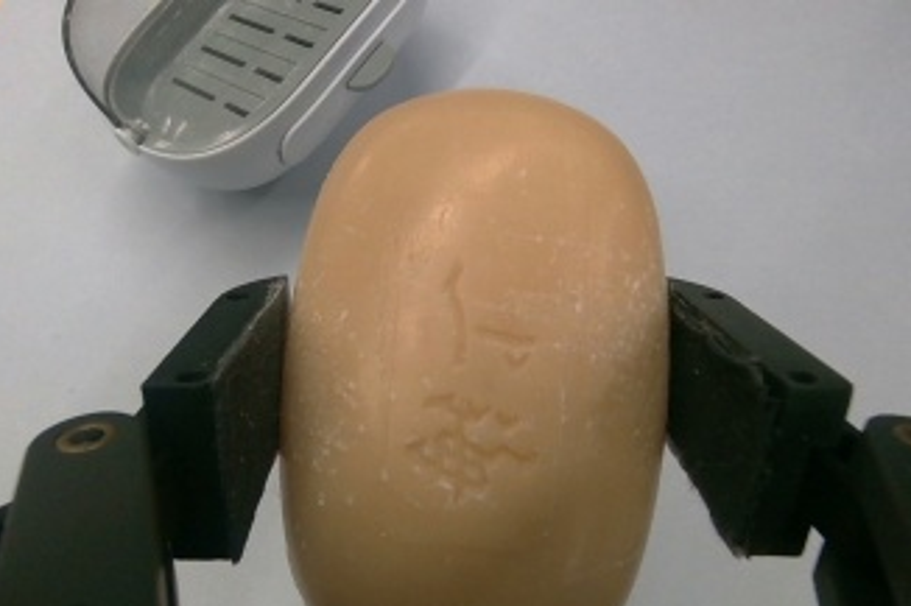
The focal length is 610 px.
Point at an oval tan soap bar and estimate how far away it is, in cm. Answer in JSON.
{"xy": [476, 342], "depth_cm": 8.2}
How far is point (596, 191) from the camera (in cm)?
9.1
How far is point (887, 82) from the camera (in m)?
0.229
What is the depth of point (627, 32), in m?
0.242
